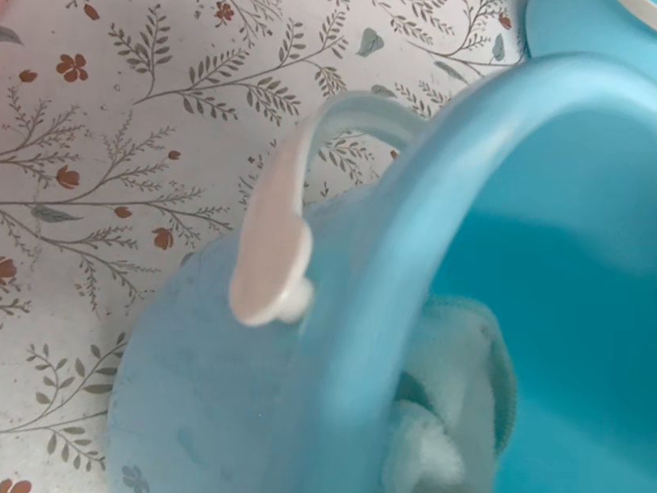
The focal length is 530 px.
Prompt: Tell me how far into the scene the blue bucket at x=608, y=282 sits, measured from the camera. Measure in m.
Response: 0.186 m

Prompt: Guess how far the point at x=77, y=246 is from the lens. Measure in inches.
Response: 10.2 in

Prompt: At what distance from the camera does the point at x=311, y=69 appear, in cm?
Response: 36.6 cm

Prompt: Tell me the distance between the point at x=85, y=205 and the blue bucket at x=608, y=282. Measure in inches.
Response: 9.2 in

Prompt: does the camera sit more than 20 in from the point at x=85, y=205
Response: no

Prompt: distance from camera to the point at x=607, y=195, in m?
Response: 0.161 m

